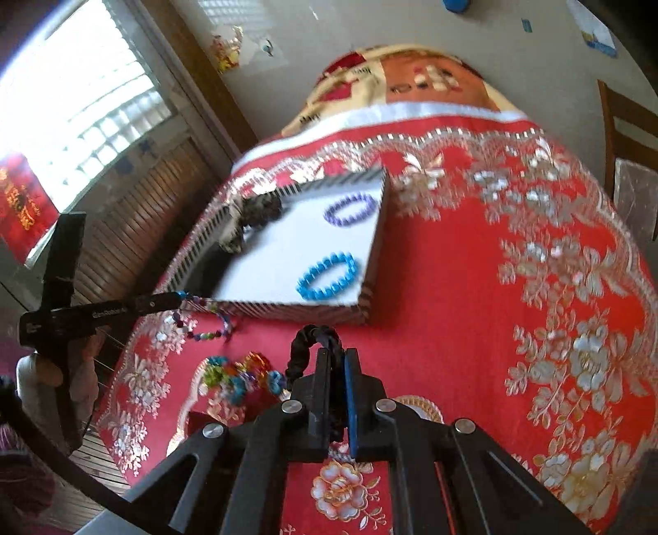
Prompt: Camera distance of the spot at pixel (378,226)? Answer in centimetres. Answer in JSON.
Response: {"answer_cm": 25.7}

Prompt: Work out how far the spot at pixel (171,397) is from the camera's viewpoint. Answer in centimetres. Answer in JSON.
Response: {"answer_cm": 26.5}

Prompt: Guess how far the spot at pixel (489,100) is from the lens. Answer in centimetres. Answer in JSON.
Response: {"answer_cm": 34.0}

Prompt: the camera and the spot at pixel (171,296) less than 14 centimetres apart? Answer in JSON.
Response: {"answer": false}

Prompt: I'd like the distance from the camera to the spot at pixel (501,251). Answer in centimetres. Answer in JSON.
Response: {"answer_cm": 21.6}

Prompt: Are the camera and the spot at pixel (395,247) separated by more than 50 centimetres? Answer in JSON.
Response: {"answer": false}

